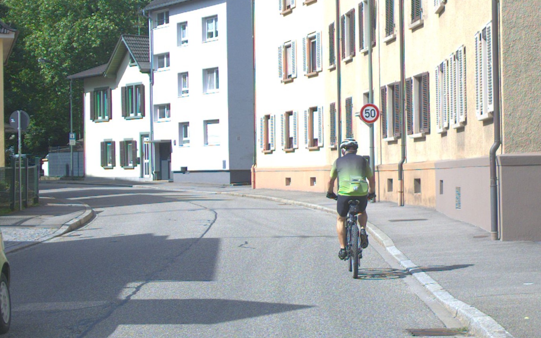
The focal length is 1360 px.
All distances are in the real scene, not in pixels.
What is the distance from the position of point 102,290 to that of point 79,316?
2.84 meters

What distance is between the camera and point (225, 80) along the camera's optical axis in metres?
74.2

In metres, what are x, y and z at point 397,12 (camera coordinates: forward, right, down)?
(39.56, 3.71, -4.53)

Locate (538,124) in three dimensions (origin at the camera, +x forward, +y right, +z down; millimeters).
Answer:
(22013, 4345, -713)

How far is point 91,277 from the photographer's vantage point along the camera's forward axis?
18220mm

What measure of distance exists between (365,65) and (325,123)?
847 cm

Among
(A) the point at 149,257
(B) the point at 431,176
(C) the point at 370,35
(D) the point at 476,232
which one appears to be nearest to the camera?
(A) the point at 149,257

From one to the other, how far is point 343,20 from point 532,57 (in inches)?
1107

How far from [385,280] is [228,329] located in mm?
5273

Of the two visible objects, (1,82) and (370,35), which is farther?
(1,82)

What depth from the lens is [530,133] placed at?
21994 millimetres

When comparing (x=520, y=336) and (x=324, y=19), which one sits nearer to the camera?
(x=520, y=336)

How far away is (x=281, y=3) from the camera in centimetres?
5913

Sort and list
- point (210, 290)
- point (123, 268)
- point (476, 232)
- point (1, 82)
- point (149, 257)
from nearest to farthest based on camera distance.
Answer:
point (210, 290) < point (123, 268) < point (149, 257) < point (476, 232) < point (1, 82)

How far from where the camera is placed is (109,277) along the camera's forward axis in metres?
18.1

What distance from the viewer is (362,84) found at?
45744 millimetres

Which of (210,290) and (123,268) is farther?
(123,268)

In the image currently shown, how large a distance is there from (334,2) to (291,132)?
316 inches

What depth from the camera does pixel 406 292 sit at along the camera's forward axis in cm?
1542

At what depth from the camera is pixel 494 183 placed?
24.4 metres

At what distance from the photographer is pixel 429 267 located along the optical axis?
18.6 metres

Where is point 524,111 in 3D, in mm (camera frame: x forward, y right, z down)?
(21967, 4105, -929)

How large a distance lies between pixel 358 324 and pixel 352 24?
35.7m
